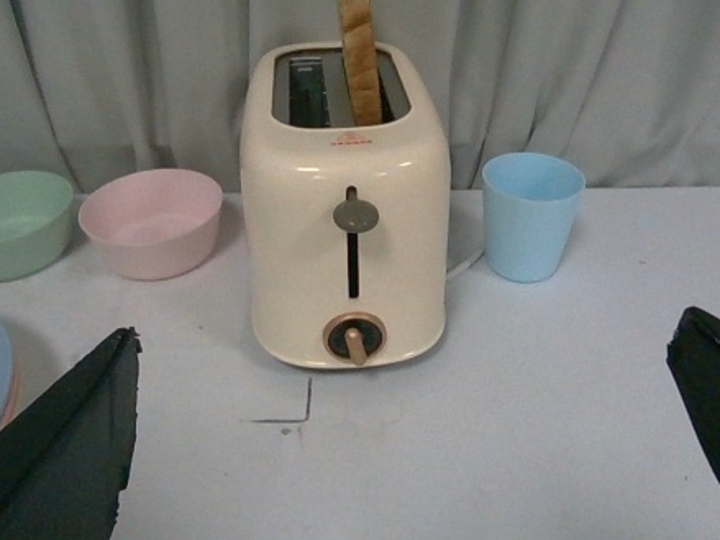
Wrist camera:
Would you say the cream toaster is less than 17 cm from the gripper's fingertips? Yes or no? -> No.
